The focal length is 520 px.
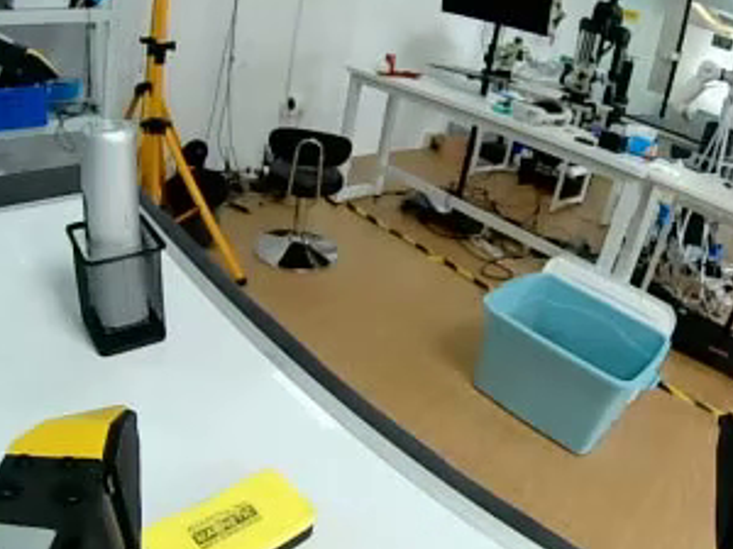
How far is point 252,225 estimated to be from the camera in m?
2.433

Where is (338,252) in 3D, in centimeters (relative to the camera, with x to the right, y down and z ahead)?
(-12.7, -9.8, 232.6)

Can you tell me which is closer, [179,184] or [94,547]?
[94,547]

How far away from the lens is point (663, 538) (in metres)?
1.103

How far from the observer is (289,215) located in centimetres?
259.2

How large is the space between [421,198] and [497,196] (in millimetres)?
664

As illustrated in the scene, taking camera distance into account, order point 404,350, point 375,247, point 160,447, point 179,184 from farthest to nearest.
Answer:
point 375,247 → point 179,184 → point 404,350 → point 160,447

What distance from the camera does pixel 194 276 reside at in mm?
560

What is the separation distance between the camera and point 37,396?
35.8 centimetres

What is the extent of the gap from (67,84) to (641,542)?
2487 millimetres

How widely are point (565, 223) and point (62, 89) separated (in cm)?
289.7

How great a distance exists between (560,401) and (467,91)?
5.284ft

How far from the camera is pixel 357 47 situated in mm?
3084

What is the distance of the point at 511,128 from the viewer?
6.095 ft

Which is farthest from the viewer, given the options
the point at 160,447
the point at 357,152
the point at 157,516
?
the point at 357,152

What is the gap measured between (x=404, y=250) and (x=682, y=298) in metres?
1.429

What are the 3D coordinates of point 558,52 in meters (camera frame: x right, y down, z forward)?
(1.915, -2.215, 4.576)

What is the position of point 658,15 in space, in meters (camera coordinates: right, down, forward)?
(3.182, -2.779, 4.460)

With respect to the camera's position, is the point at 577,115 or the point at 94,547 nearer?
the point at 94,547

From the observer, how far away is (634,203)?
1642mm

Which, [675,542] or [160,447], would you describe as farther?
[675,542]

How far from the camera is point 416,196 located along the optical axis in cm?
306.8

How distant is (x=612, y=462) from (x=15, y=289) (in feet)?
5.012
